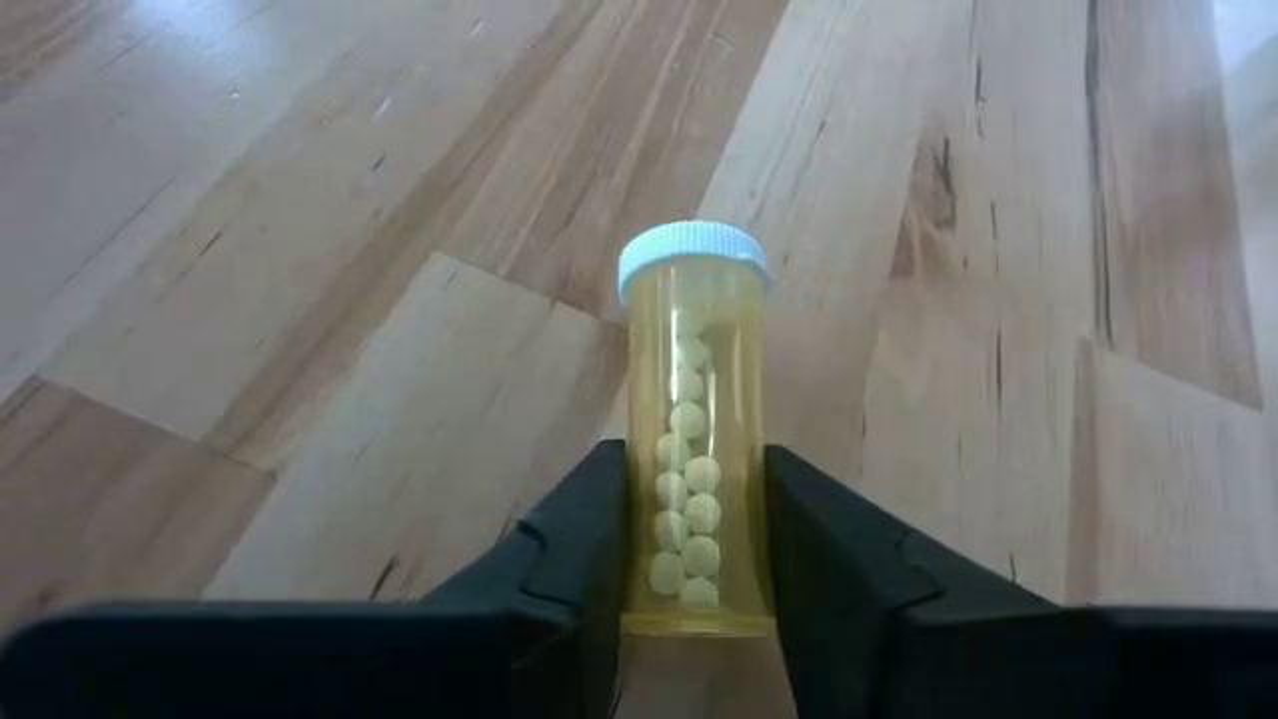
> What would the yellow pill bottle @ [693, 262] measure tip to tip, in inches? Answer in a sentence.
A ruler laid along the yellow pill bottle @ [693, 262] would read about 2.4 in.
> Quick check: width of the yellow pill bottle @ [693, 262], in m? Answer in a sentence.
The yellow pill bottle @ [693, 262] is roughly 0.020 m across.
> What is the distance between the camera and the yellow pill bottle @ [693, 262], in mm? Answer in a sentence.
The yellow pill bottle @ [693, 262] appears at a camera distance of 102 mm.
